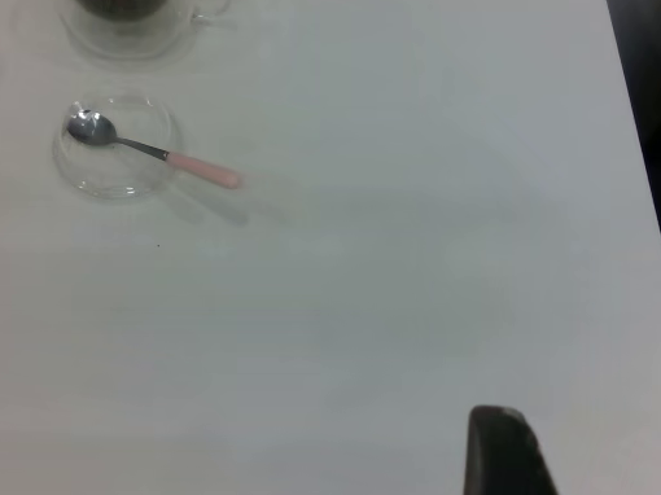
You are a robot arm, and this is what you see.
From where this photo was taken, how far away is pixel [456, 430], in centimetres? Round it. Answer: The distance between the lens and pixel [456, 430] is 47 centimetres.
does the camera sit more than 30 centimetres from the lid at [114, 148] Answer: yes
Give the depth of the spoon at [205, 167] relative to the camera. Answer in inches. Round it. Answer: The estimated depth of the spoon at [205, 167] from the camera is 21 inches.
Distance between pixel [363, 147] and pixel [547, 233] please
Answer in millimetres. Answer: distance from pixel [363, 147] to pixel [547, 233] is roughly 141 millimetres
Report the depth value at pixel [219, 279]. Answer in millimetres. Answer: The depth of pixel [219, 279] is 506 millimetres.
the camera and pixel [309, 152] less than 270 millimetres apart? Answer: no
